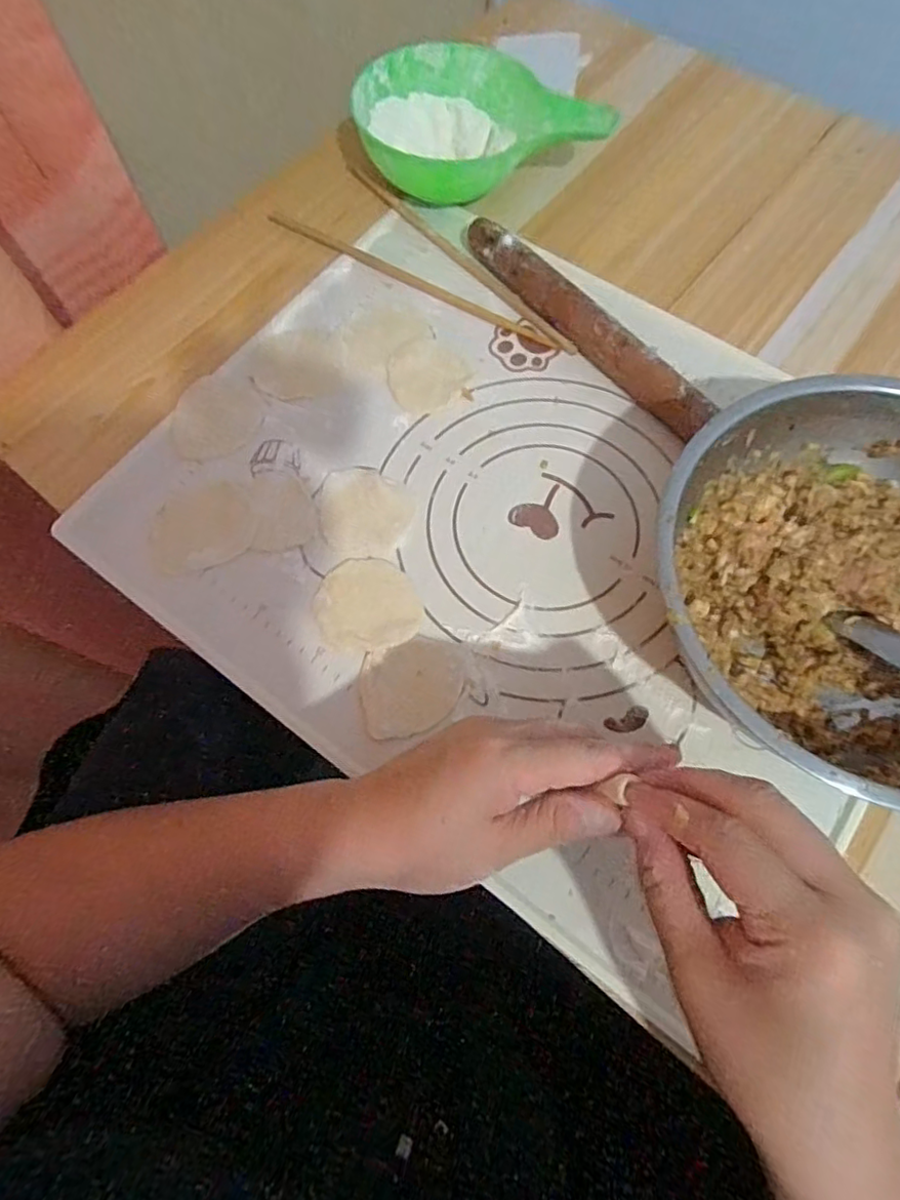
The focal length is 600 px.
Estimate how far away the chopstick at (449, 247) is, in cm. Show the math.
Endpoints: (355, 165), (567, 352)
True size ≈ 22.6 cm
Size in the image = √((567 − 355)² + (352 − 165)²) = 283 px
Distance = focal length × true size / size in the image = 600 × 22.6 / 283 = 47.9 cm
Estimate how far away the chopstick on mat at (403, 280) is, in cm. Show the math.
Endpoints: (268, 217), (563, 350)
True size ≈ 25.3 cm
Size in the image = √((563 − 268)² + (350 − 217)²) = 324 px
Distance = focal length × true size / size in the image = 600 × 25.3 / 324 = 46.9 cm
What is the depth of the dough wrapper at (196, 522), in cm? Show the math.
Endpoints: (152, 527), (253, 527)
True size ≈ 6.7 cm
Size in the image = 253 − 152 = 101 px
Distance = focal length × true size / size in the image = 600 × 6.7 / 101 = 39.8 cm
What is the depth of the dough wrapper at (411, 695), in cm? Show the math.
Endpoints: (358, 689), (464, 689)
True size ≈ 6.3 cm
Size in the image = 464 − 358 = 106 px
Distance = focal length × true size / size in the image = 600 × 6.3 / 106 = 35.7 cm
